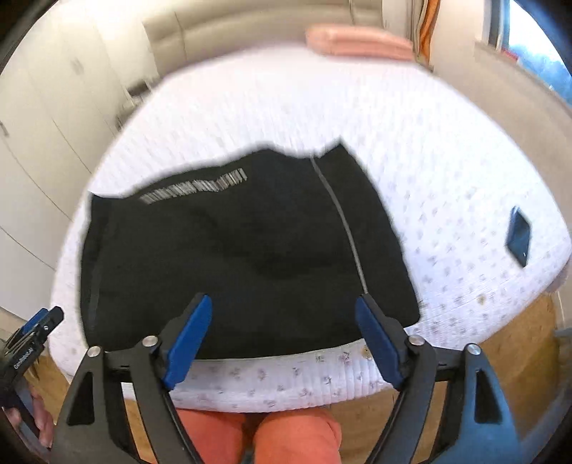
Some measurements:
Q1. closer to camera: point (426,182) or point (197,68)?
A1. point (426,182)

Q2. nearer the camera? point (461,320) or point (327,86)
A2. point (461,320)

Q3. Please tell me the depth of point (228,363) as seen from the camera.
A3. 24.7 cm

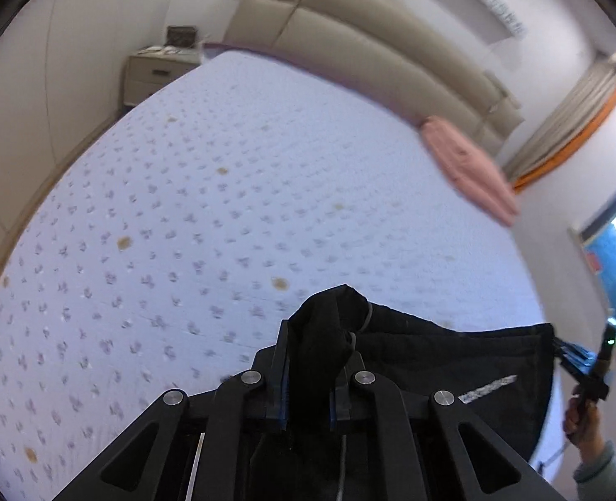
Q4. closer to camera: point (337,121) or point (367,185)?
A4. point (367,185)

Q5. nearer the camera? point (505,245) or point (429,97)
A5. point (505,245)

Q6. Please tell me the depth of point (147,348) as seen from the camera.
A6. 23.2 cm

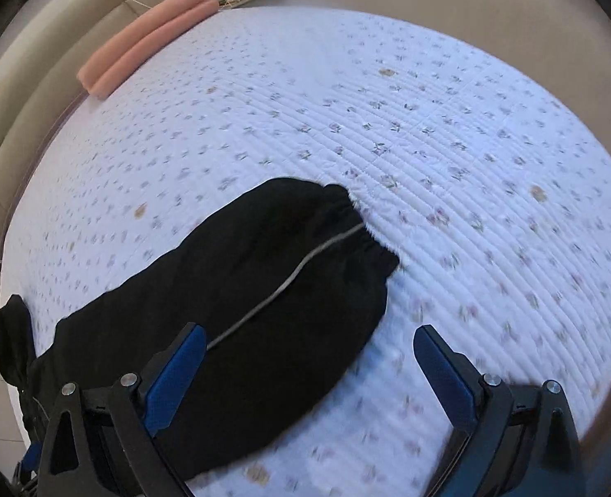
Q7. closer to camera: point (342,145) or point (393,307)?
A7. point (393,307)

Q8. nearer the camera? point (107,137) or point (332,455)
A8. point (332,455)

Q9. Please tell me the depth of point (378,109) as seen from the camera.
A9. 24.9 cm

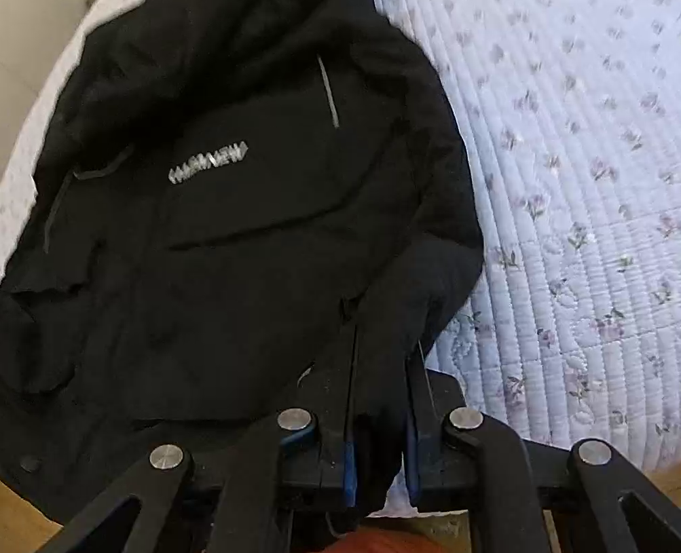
Q10. closer to camera: point (22,169) or point (75,270)?
A10. point (75,270)

Q11. nearer the camera? point (620,477) or point (214,394)
A11. point (620,477)

Q12. Please tell me the depth of point (286,429) as seen from the camera.
A12. 7.9 cm

